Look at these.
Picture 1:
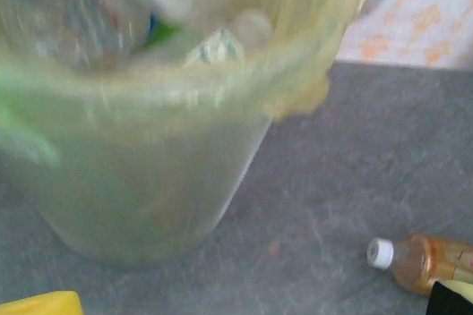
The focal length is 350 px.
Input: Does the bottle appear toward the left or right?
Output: right
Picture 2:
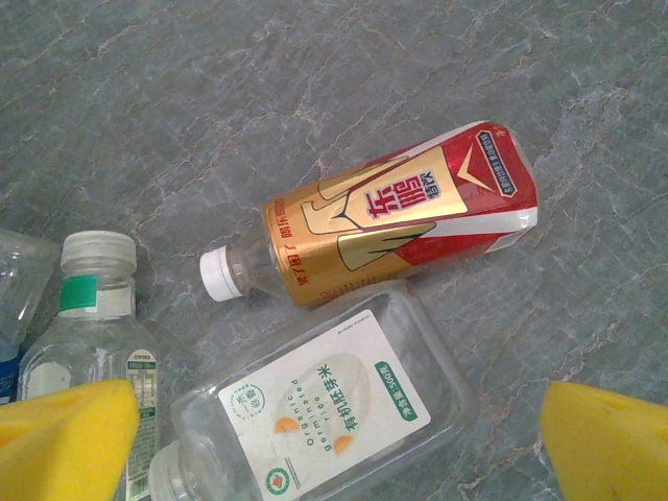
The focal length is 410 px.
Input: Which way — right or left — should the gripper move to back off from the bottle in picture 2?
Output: right
